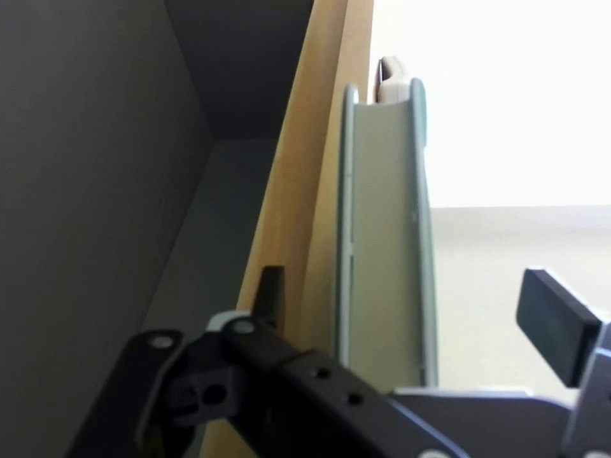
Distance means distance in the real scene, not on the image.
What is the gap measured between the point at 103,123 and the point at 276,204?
0.233 m

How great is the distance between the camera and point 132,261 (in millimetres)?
482

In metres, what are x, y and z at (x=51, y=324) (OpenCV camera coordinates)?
(-0.196, 0.073, 0.363)

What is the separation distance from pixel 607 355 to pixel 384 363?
5.6 cm

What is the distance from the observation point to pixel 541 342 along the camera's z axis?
145mm

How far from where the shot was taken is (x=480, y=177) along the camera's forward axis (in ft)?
2.967

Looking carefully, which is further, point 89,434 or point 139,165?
point 139,165

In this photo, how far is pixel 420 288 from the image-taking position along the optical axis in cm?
14.2

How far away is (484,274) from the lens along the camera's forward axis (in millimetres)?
799

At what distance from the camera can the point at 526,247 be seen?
818 millimetres

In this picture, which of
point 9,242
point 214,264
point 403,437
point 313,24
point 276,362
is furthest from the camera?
point 214,264

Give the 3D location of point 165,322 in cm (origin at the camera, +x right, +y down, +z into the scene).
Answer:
(-15.2, 10.3, 51.2)

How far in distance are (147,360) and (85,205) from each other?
1.131 ft

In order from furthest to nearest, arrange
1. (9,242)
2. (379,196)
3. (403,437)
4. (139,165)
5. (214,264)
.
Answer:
1. (214,264)
2. (139,165)
3. (9,242)
4. (379,196)
5. (403,437)

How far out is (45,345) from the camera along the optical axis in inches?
14.06

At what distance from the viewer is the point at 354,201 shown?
16.8cm

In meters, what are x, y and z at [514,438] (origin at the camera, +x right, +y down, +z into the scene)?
(0.037, 0.037, 0.083)

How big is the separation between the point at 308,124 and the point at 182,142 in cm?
31.5

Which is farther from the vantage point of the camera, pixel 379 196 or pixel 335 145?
pixel 335 145

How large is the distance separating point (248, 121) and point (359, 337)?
1.838ft

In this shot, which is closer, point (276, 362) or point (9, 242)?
point (276, 362)

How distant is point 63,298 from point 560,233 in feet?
2.551

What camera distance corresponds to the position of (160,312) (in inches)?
20.48
